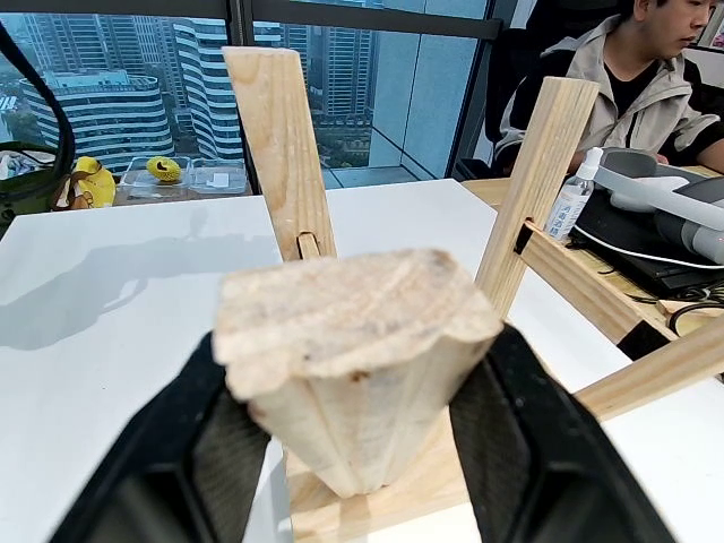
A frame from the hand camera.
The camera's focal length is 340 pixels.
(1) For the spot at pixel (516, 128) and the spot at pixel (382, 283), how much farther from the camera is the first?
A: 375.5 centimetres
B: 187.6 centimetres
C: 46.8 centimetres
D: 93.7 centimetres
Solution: D
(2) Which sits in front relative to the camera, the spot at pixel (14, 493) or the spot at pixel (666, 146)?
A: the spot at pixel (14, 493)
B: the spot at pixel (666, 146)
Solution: A
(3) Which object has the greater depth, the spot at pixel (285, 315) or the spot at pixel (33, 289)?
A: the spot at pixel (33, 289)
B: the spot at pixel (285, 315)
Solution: A
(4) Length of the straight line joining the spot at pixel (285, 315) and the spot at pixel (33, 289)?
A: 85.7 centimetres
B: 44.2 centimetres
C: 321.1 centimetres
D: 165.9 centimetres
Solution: B
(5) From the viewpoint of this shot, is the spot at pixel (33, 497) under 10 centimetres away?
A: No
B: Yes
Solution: A
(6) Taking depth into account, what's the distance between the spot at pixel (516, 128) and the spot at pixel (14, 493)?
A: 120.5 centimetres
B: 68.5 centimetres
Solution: A
